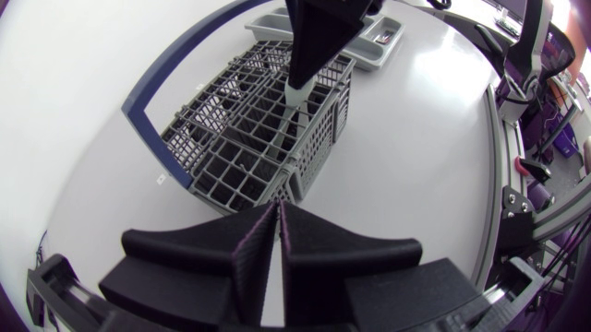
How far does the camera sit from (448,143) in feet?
0.904

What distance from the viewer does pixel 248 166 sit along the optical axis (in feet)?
0.574

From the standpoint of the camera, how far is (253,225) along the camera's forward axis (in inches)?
2.64

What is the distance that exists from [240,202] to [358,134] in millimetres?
224

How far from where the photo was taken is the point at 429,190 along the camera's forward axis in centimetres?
24.3

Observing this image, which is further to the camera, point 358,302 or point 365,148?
point 365,148

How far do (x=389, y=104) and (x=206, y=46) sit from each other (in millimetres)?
544

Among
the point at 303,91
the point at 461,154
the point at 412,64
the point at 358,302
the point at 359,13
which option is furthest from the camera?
the point at 412,64

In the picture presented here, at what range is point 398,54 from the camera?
16.33 inches

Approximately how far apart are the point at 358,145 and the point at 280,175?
183mm

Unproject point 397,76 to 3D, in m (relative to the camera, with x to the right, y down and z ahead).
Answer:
(0.230, -0.155, 0.373)

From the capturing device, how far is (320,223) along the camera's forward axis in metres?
0.071

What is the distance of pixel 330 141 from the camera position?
0.270 m

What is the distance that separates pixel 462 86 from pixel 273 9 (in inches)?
21.40

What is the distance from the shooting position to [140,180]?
1.062ft

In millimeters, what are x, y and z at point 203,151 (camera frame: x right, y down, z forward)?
(-75, 1, 179)

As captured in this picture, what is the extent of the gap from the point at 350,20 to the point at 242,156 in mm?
132

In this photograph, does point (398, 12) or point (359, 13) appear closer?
point (359, 13)

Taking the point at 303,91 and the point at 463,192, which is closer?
the point at 303,91

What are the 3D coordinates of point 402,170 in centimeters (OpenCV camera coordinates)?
(16.5, 2.8, 26.7)

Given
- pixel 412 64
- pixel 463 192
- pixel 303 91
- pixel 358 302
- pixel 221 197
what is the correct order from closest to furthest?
pixel 358 302
pixel 221 197
pixel 303 91
pixel 463 192
pixel 412 64

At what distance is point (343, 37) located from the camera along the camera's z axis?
11.0 cm

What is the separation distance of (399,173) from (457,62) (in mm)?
425
